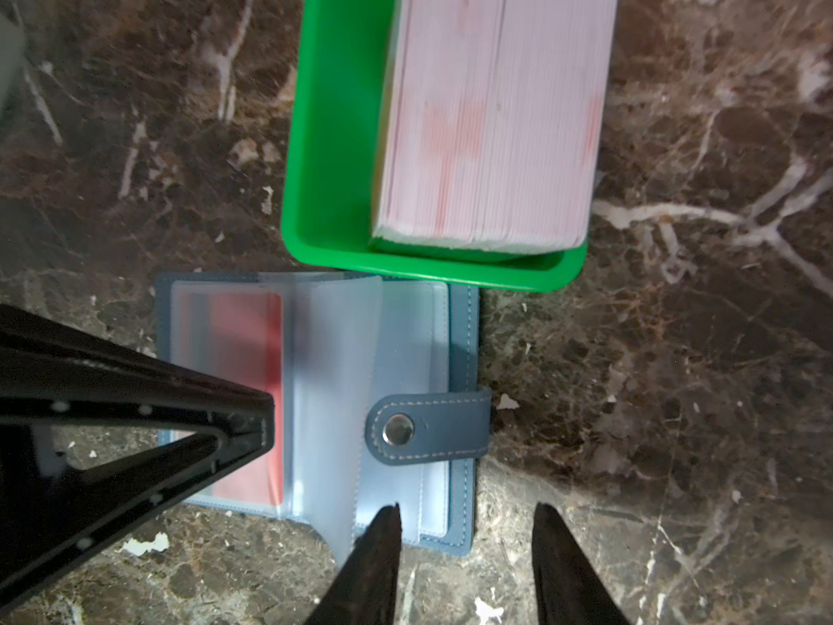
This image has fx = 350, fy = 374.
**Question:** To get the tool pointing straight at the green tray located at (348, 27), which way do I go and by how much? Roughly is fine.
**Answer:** 4 centimeters to the left and 12 centimeters up

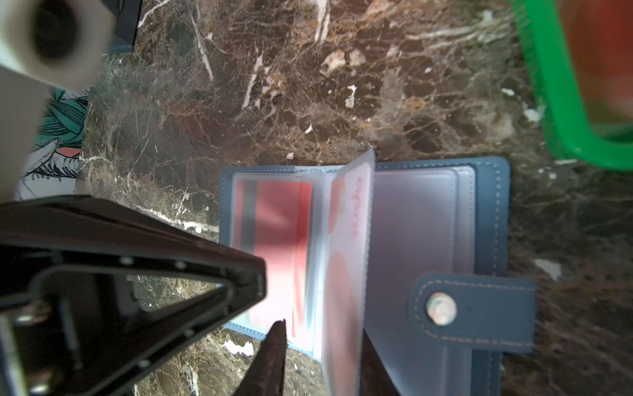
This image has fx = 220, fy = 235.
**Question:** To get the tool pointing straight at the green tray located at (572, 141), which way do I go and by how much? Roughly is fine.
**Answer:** 6 centimeters to the right and 8 centimeters up

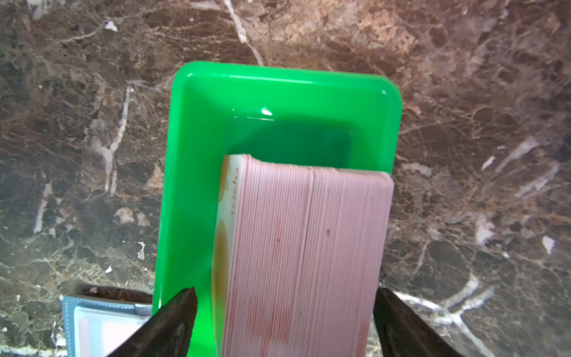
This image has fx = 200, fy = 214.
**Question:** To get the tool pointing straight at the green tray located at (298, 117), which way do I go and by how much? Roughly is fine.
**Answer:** 1 centimeter to the right and 7 centimeters up

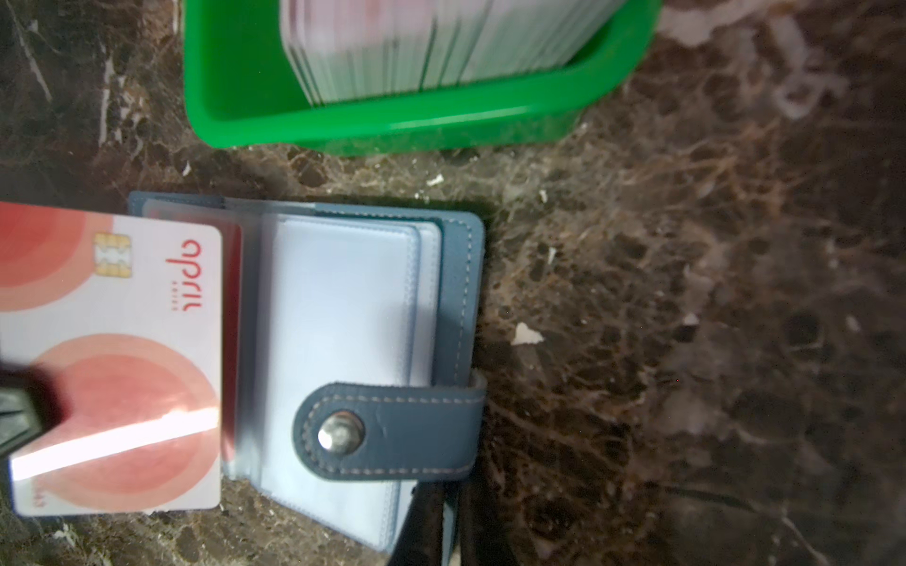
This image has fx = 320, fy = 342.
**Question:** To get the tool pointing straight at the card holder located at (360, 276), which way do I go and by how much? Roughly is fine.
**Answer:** 3 centimeters to the left and 5 centimeters up

